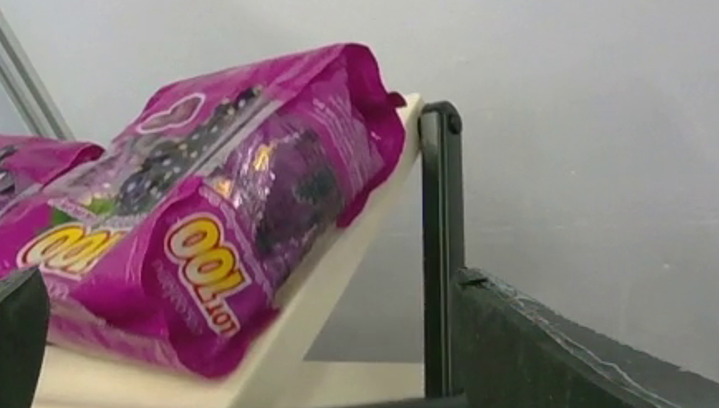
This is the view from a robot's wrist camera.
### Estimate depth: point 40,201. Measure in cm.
30.8 centimetres

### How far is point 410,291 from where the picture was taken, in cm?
70.3 centimetres

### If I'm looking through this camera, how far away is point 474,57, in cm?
54.8 centimetres

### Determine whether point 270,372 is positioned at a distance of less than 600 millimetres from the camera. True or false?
true

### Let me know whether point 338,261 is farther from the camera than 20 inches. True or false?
false

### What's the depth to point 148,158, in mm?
312 millimetres

